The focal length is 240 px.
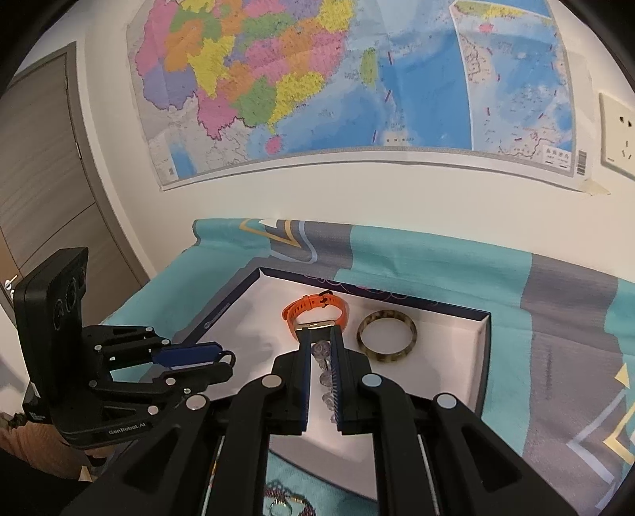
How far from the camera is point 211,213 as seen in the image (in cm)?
53.6

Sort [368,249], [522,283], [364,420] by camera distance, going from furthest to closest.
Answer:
[368,249]
[522,283]
[364,420]

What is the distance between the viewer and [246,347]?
0.861 feet

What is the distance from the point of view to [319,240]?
1.237ft

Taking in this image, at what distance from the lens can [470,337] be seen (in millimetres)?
208

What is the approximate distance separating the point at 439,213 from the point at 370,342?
0.18 metres

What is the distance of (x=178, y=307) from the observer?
0.35m

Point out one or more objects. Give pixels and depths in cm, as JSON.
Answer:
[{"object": "map", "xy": [337, 79], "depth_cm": 22.4}]

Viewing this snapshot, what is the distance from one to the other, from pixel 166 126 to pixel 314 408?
2.123ft

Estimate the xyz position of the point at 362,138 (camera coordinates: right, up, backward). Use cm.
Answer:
(5.4, 16.8, -26.4)

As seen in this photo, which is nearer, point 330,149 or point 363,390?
point 363,390

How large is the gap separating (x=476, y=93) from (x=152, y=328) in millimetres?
392

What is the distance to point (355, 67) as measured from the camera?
0.20m

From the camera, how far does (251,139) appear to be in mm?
345

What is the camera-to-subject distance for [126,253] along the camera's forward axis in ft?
3.55

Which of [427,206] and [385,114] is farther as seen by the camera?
[427,206]

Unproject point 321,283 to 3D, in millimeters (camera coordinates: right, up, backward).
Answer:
(3, -11, -290)

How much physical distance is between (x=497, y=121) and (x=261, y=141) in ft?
1.09
